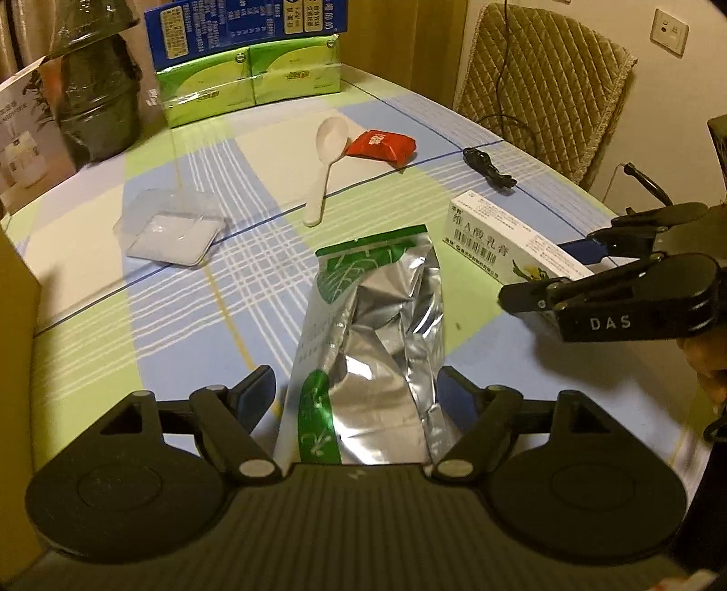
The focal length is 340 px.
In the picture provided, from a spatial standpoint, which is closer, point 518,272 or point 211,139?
point 518,272

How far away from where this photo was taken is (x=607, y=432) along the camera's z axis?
0.062m

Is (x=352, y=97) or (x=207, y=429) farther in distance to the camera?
(x=352, y=97)

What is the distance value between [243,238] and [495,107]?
30.78 inches

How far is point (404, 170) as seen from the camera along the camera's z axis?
1.036 ft

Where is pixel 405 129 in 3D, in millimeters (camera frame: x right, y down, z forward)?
(58, -193, 377)

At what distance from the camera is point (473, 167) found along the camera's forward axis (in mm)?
327

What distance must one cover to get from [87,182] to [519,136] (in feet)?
2.904

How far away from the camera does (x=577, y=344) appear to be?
19.2cm

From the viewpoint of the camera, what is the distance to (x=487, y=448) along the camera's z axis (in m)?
0.066

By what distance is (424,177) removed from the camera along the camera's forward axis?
0.311 m

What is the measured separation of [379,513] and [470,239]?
0.208m

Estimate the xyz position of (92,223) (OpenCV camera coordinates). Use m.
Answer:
(-0.270, -0.066, 0.264)

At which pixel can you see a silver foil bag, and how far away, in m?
[370,350], 0.127 m

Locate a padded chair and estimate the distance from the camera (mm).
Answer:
(541, 77), 593 mm

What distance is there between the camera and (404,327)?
137 millimetres

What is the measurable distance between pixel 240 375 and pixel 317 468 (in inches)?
5.24

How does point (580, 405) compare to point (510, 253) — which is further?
point (510, 253)

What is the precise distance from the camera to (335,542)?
0.138ft
